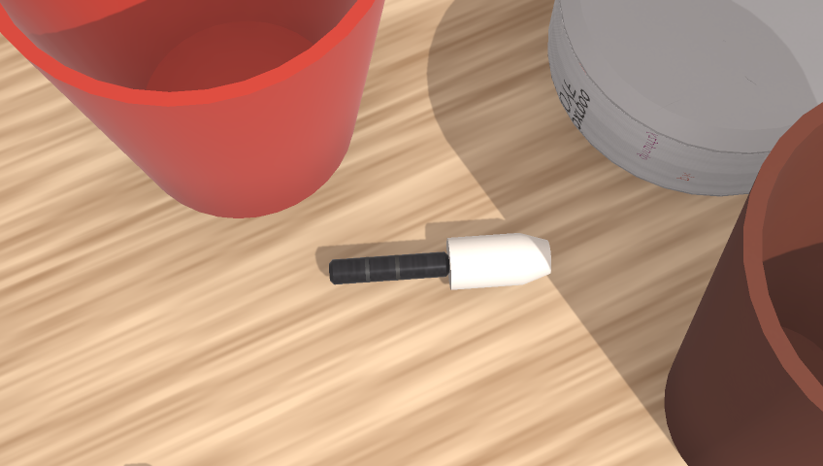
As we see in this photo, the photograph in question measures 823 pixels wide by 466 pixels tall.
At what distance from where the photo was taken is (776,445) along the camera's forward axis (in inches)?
8.04

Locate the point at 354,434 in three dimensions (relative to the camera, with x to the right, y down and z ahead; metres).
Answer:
(-0.014, 0.049, 0.279)

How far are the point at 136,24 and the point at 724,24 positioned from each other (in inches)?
5.82

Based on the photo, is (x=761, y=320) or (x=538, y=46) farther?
(x=538, y=46)

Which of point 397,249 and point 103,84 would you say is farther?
point 397,249

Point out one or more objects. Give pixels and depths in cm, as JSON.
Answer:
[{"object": "plug", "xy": [457, 263], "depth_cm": 28.1}]

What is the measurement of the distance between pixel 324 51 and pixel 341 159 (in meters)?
0.09

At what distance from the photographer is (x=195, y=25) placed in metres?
0.31

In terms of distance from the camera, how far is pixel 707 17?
280 mm

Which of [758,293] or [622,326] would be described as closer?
[758,293]

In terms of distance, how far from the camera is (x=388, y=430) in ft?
0.92

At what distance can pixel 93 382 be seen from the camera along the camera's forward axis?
0.28 meters

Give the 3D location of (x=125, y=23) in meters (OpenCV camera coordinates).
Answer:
(-0.072, -0.053, 0.289)

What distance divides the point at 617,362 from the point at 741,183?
5.5 cm

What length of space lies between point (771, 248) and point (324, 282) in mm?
111

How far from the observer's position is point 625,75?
0.27 meters

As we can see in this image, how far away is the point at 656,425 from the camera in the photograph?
0.28m

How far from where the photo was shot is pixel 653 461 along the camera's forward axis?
0.907ft
